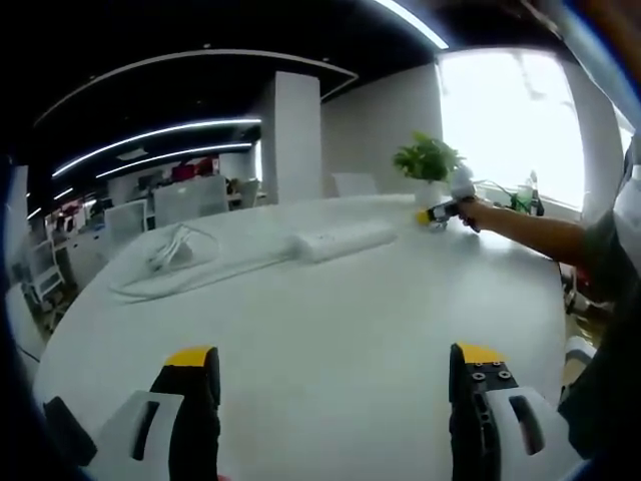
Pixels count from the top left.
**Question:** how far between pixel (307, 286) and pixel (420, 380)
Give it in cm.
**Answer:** I'd say 14.4cm.

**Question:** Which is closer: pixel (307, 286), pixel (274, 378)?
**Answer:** Pixel (274, 378).

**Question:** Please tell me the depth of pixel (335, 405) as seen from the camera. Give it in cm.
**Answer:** Somewhere near 10.0cm.

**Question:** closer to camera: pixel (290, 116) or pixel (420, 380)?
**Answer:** I'd say pixel (420, 380).

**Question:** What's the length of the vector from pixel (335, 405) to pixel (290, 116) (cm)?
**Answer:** Somewhere around 319.9cm.

